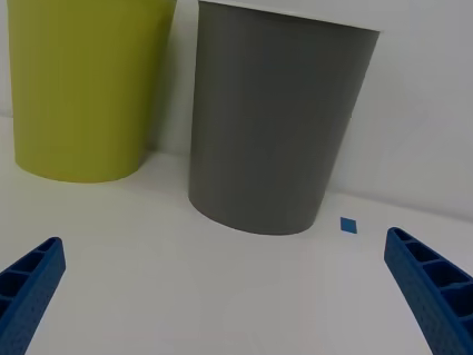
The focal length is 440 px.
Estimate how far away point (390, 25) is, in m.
0.559
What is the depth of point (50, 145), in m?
0.492
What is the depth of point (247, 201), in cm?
45.5
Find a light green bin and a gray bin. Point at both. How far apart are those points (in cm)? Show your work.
Light green bin: at (85, 77), depth ≈ 46.7 cm
Gray bin: at (271, 116), depth ≈ 42.2 cm
Difference in the image plane ≈ 19.9 cm
Depth difference = 46.7 - 42.2 = 4.5 cm
Straight-line distance = √(difference in the image plane² + depth difference²) = √(19.9² + 4.5²) = 20.4 cm
